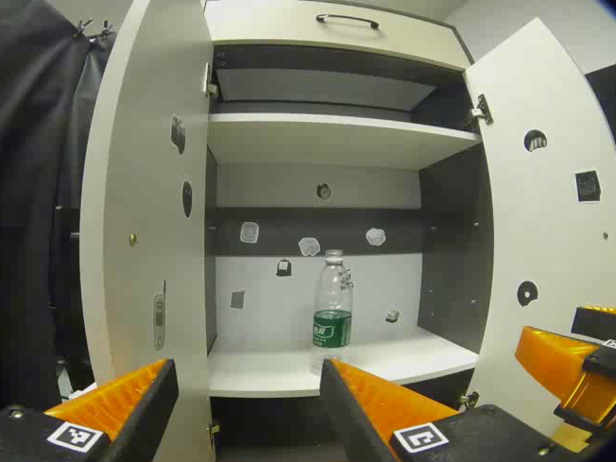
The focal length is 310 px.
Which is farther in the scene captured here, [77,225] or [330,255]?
[77,225]

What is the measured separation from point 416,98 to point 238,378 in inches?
29.71

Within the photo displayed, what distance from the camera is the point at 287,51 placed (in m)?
0.430

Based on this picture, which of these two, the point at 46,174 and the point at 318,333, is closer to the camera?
the point at 318,333

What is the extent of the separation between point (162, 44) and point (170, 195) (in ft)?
0.467

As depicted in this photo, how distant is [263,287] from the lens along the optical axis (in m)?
0.646

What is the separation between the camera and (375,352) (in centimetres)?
55.4

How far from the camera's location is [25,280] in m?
0.452

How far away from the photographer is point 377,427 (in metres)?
0.083

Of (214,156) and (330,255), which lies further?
(214,156)

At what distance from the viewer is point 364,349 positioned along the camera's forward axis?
1.902 ft

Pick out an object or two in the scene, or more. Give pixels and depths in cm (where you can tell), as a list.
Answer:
- cabinet (333, 27): 40.7 cm
- clear bottle (333, 308)

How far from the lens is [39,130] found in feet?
1.581

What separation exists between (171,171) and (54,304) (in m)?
0.645

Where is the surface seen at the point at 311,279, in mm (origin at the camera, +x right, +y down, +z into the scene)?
(9, 121, 666)

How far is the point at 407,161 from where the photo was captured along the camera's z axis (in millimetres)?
643

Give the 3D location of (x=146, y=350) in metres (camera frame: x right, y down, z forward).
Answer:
(-0.099, 0.088, 0.159)

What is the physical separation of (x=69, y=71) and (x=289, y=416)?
1194 millimetres
